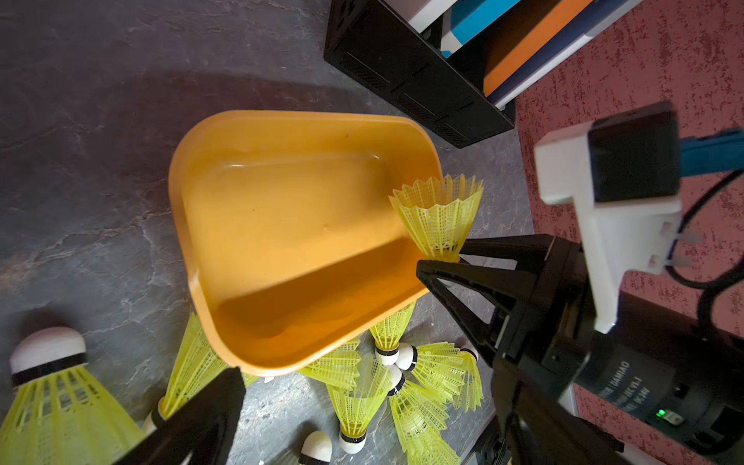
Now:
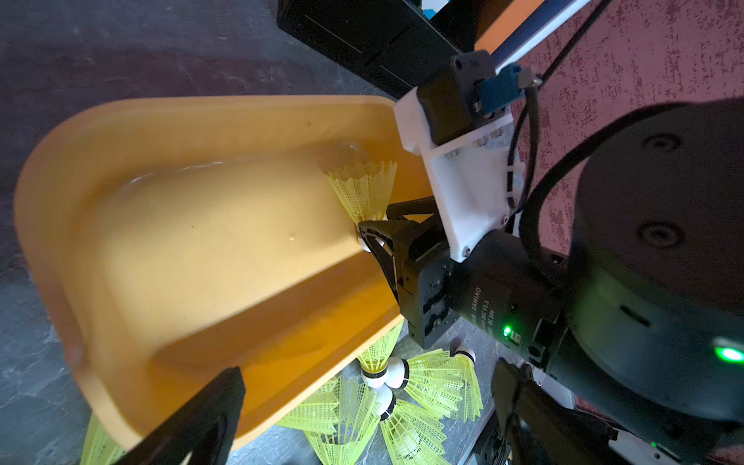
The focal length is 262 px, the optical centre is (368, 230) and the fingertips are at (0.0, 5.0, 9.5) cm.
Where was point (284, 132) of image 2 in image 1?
[327, 141]
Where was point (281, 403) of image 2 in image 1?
[314, 350]
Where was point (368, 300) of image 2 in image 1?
[384, 287]
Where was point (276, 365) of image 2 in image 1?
[309, 326]
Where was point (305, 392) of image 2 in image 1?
[332, 345]
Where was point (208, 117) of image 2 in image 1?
[280, 125]
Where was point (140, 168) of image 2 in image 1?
[225, 160]
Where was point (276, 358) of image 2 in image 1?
[309, 322]
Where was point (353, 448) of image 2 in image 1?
[368, 404]
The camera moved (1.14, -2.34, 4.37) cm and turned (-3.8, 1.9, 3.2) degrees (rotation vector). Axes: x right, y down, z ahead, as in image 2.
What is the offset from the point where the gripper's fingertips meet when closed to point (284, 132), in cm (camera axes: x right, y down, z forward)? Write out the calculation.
Same point in image 1: (327, 141)
Lens distortion: small
Corrected for the turn = (327, 141) rotated by (3.8, -1.9, -3.2) degrees = (311, 123)
Parallax in x = 311 - 284 = 27 px
Pixels from centre = 311 - 368 = -57 px
Depth = (focal length * move right - pixels from centre * move ahead) / parallax = (262 * 1.14 - (-57) * 4.37) / 27 = (298.68 - (-249.09)) / 27 = 547.77 / 27 = 20.3 cm
Right of the camera ≈ -6.5 cm
Down from the camera ≈ -7.2 cm
From the fingertips = (right, down, depth) - fingertips = (-6.5, -7.2, 20.3) - (0.0, 5.0, 9.5) = (-6.5, -12.2, 10.8) cm
Is that point where the fingertips would close? no
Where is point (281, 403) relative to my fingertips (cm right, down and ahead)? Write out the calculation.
Same point in image 1: (314, 350)
Lens distortion: small
Corrected for the turn = (314, 350) rotated by (3.8, -1.9, -3.2) degrees = (313, 333)
Parallax in y = 333 - 403 = -70 px
Pixels from centre = 333 - 230 = 103 px
Depth = (focal length * move down - pixels from centre * move ahead) / parallax = (262 * (-2.34) - 103 * 4.37) / (-70) = (-613.08 - 450.11) / (-70) = -1063.19 / (-70) = 15.2 cm
Right of the camera ≈ -5.0 cm
Down from the camera ≈ 9.5 cm
From the fingertips = (right, down, depth) - fingertips = (-5.0, 9.5, 15.2) - (0.0, 5.0, 9.5) = (-5.0, 4.5, 5.7) cm
Is that point where the fingertips would close? no
